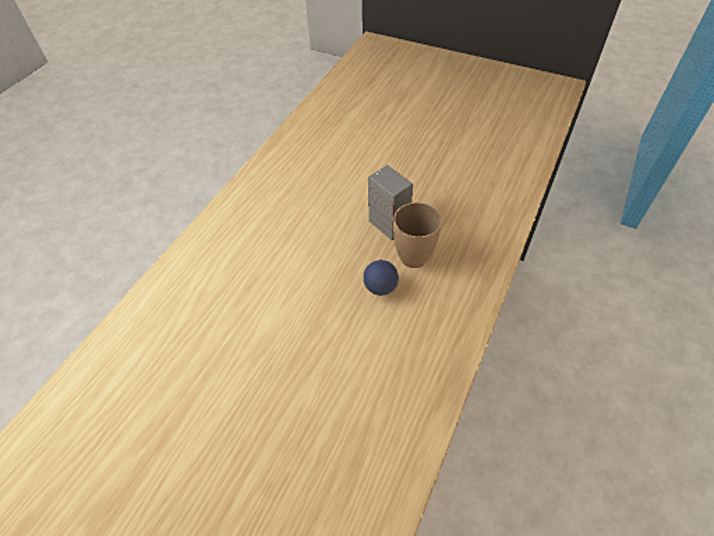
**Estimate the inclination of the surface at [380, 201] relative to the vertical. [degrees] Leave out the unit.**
0

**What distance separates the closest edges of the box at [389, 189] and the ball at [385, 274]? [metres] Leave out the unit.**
0.088

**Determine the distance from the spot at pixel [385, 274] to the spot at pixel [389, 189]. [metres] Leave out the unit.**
0.165

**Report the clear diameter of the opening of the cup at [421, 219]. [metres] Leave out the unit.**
0.082

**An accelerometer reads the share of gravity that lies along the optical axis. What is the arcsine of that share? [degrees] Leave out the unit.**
52

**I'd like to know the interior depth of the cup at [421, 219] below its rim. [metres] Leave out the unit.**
0.108

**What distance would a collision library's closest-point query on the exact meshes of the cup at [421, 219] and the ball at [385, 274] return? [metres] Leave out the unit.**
0.029

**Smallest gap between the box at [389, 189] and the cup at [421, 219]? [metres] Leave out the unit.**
0.018

